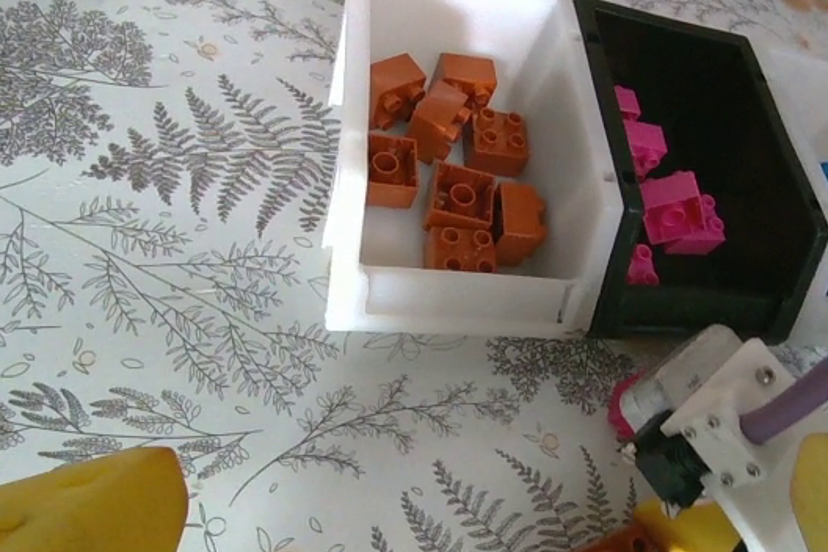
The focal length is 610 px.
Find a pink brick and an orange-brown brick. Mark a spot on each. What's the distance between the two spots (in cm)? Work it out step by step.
Pink brick: at (675, 212), depth ≈ 34.1 cm
Orange-brown brick: at (496, 146), depth ≈ 33.7 cm
Offset across the image ≈ 10.6 cm
Depth offset = 34.1 - 33.7 = 0.4 cm
Total distance = sqrt(offset across the image^2 + depth offset^2) = sqrt(10.6^2 + 0.4^2) = 10.6 cm
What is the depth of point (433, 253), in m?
0.294
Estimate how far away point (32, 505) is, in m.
0.073
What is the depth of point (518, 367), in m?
0.301
